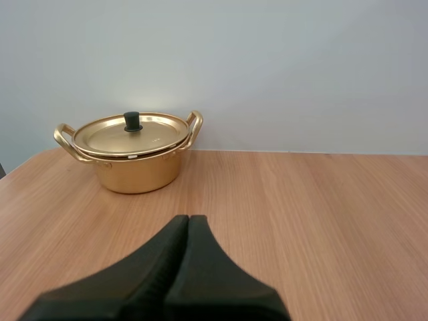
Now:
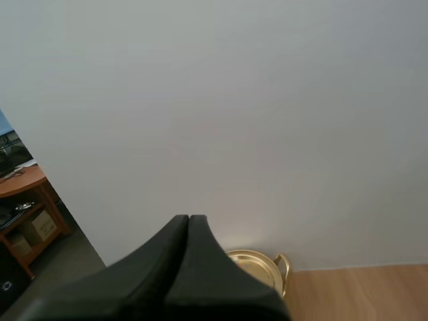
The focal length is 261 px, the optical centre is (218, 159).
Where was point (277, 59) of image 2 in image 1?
out of view
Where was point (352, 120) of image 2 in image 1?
out of view
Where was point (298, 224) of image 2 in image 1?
[218, 89]
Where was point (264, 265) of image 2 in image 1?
[175, 125]
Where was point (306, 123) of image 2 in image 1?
out of view
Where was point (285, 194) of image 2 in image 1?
[211, 45]
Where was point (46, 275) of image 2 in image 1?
out of view
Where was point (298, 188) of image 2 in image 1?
[226, 39]
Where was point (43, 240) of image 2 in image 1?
out of view
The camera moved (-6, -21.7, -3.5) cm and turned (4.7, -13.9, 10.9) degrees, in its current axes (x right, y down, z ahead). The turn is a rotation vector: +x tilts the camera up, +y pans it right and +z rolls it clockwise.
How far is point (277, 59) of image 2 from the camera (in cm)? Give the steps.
In image 1: out of view, so can't triangulate
Depth by eye ≈ 36.0 cm
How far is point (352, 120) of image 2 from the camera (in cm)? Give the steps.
In image 1: out of view, so can't triangulate
Depth by eye ≈ 38.5 cm
